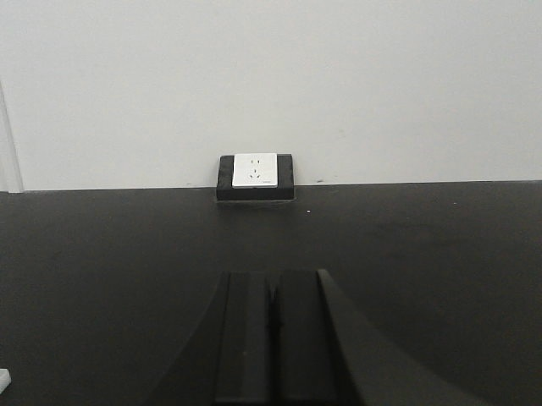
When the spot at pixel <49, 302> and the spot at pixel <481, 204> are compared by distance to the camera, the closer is the spot at pixel <49, 302>.
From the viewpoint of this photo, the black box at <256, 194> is 78.4 cm away.
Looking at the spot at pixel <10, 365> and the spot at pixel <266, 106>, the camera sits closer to the spot at pixel <10, 365>.
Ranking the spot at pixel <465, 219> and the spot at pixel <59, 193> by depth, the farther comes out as the spot at pixel <59, 193>.
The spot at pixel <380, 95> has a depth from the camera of 81.0 cm.
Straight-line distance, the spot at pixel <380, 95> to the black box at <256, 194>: 30.7 cm.
